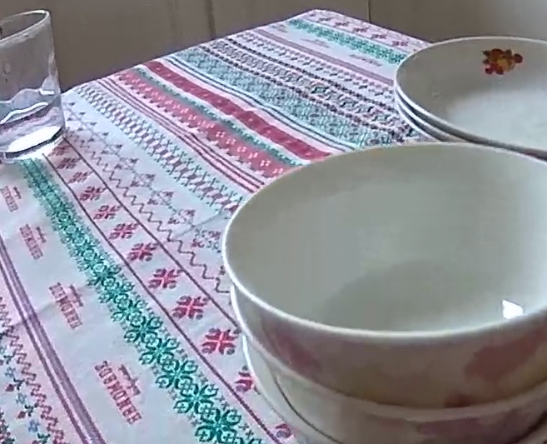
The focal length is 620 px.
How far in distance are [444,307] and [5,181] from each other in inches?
13.55

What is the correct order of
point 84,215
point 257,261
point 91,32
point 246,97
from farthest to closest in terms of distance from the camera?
1. point 91,32
2. point 246,97
3. point 84,215
4. point 257,261

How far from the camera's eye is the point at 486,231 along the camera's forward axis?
205mm

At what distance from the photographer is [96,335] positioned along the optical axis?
0.281m

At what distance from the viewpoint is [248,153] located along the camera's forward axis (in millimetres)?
409

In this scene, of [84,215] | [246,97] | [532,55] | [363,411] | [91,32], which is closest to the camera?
[363,411]

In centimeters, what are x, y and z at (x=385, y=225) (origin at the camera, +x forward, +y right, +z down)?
(21.6, 3.9, 0.1)

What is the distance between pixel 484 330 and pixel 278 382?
0.062 m

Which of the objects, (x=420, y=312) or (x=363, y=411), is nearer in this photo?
(x=363, y=411)

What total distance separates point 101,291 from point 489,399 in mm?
221

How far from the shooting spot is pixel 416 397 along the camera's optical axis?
0.133 m

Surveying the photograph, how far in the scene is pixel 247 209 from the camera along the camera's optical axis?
0.624ft

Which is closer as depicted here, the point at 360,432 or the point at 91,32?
the point at 360,432

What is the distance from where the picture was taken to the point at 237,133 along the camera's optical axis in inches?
17.21

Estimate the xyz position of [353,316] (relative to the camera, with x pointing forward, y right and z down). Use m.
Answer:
(0.205, 0.027, 0.032)

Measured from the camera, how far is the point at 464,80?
1.376 feet

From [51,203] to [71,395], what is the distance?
0.560 feet

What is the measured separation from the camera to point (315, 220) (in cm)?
20.9

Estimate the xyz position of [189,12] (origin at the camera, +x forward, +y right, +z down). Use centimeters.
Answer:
(110.7, -16.2, -39.1)

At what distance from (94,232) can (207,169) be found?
0.084 m

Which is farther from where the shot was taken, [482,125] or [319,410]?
[482,125]

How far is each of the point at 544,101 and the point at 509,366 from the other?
13.37 inches

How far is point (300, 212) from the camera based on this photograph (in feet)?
0.676
